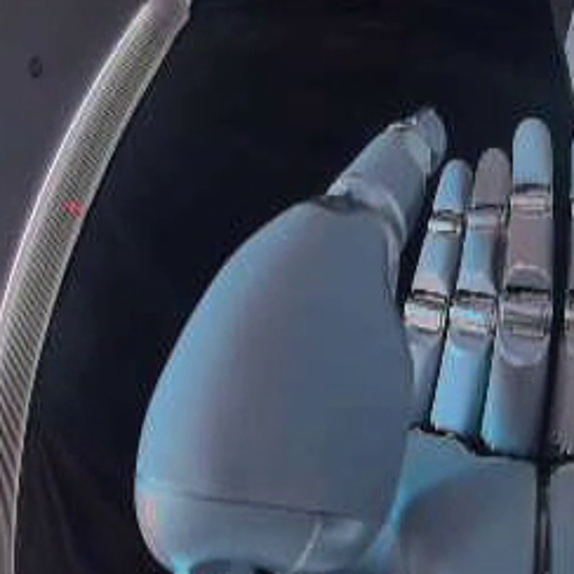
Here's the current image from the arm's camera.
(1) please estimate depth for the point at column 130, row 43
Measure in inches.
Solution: About 54.8 in.
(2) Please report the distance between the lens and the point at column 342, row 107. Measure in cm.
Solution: I'd estimate 80.9 cm.
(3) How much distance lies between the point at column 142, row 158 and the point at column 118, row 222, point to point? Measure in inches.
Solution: Estimated: 9.2 in.
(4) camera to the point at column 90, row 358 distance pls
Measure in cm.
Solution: Estimated at 110.4 cm.
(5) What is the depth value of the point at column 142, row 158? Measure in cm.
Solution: Estimated at 126.1 cm.
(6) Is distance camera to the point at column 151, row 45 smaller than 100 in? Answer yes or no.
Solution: Yes
